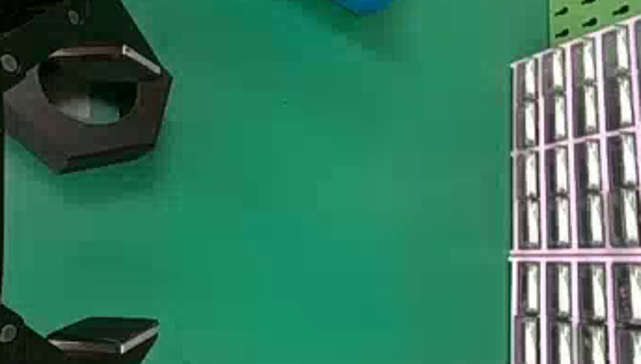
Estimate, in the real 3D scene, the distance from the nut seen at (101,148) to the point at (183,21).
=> 0.148 metres
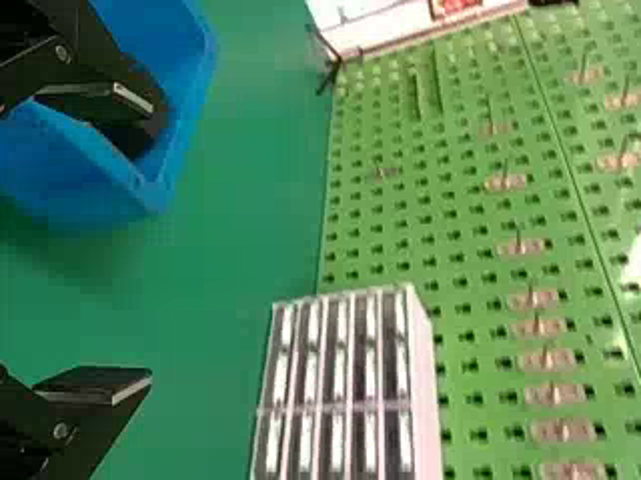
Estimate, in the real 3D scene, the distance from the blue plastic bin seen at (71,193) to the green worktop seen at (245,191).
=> 0.363 metres
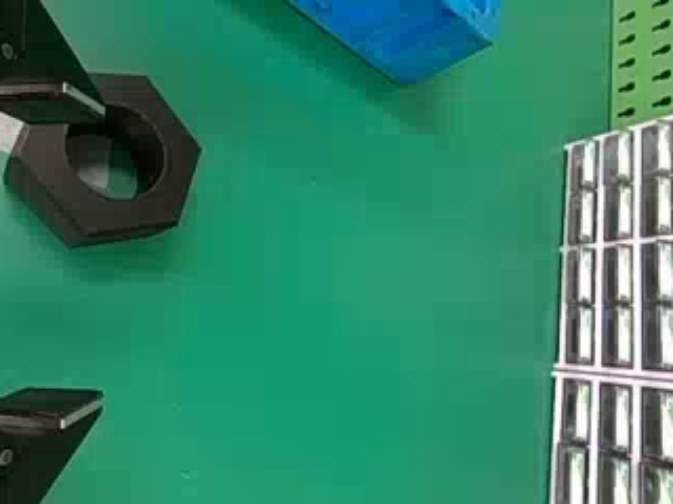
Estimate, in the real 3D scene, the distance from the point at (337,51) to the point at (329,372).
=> 0.284 metres
